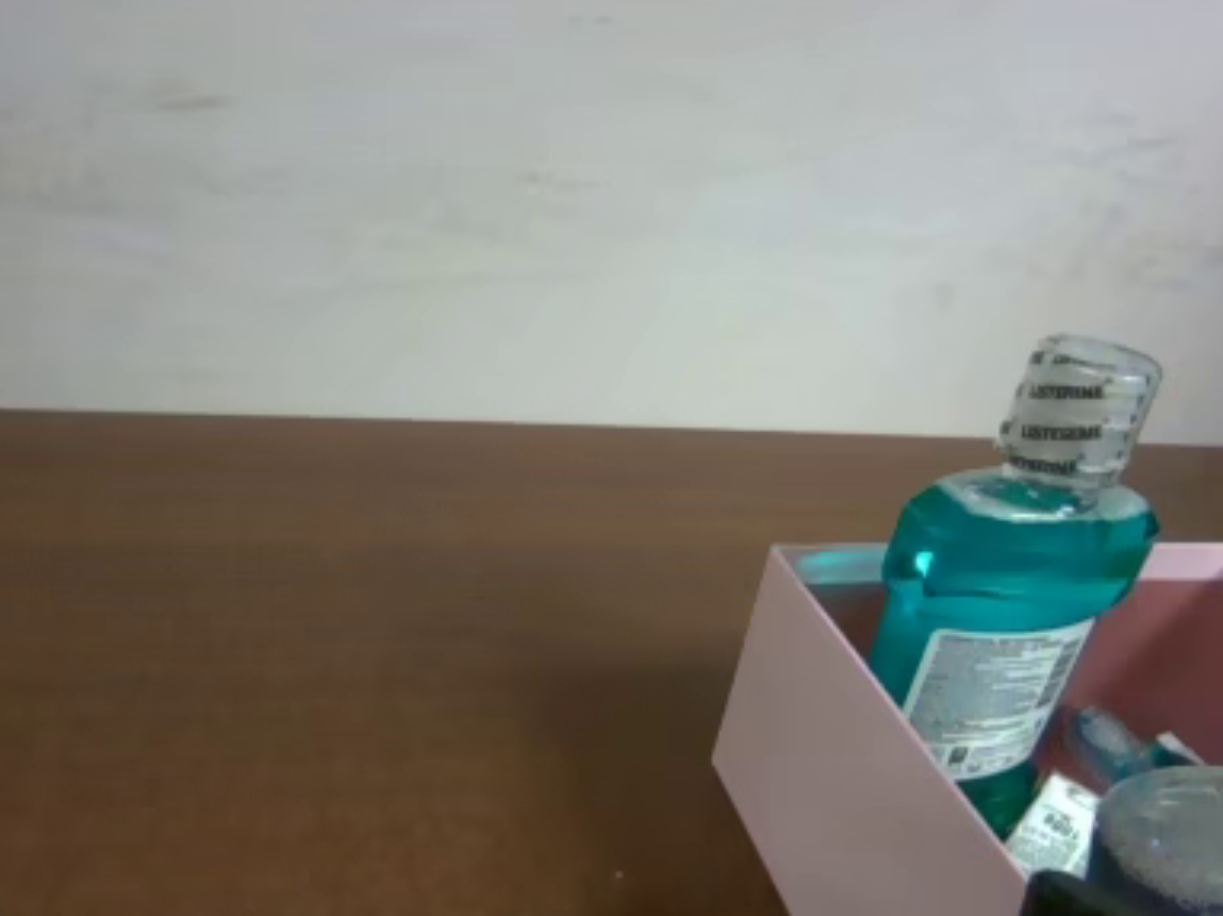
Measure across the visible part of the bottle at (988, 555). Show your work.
Actual span ≈ 6.3 cm
Edges: (902, 515), (1104, 610)
Span in pixels = √((1104 - 902)² + (610 - 515)²) = 223 px
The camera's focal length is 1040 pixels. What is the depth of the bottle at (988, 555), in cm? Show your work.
Depth = focal length · actual span / span in pixels = 1040 · 6.3 / 223 = 29.4 cm
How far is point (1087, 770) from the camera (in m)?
0.390
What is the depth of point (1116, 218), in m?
0.638
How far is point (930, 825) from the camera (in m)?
0.253
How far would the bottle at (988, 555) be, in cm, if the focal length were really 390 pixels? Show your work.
Depth = focal length · actual span / span in pixels = 390 · 6.3 / 223 = 11.0 cm
